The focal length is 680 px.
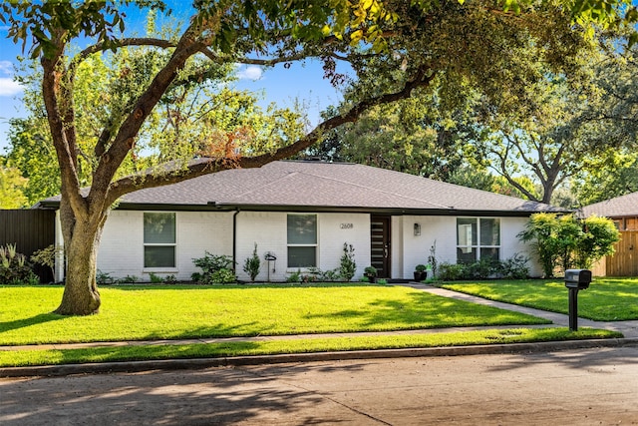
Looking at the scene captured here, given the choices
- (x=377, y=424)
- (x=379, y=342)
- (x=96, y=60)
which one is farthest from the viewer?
(x=96, y=60)

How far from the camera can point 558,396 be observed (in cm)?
789

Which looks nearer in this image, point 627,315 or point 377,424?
point 377,424

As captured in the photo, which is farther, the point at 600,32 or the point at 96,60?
the point at 96,60

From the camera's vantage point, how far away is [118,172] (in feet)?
49.4

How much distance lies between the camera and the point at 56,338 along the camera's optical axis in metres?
11.4

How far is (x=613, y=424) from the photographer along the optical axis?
6598mm

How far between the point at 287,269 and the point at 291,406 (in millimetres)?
15329

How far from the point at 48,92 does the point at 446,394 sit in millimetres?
8927

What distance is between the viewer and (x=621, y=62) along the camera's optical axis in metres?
14.1

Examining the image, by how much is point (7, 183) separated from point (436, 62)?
1711 inches

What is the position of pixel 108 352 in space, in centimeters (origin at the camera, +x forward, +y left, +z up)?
(1032, 322, -213)

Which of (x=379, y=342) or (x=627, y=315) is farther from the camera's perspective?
(x=627, y=315)

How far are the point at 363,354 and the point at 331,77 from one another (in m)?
6.16

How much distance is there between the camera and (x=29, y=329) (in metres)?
12.2

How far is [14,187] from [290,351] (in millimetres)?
45061

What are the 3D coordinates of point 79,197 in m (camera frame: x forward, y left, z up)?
(13.23, 4.70, 0.31)

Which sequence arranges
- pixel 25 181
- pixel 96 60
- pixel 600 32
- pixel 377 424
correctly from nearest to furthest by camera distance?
1. pixel 377 424
2. pixel 600 32
3. pixel 96 60
4. pixel 25 181

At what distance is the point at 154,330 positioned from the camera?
1247cm

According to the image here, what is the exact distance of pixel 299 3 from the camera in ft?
24.0

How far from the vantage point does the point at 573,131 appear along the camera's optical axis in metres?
29.0

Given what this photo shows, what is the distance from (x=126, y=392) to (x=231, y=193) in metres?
15.1

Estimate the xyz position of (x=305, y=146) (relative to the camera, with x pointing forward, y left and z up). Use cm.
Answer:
(1343, 27, 133)
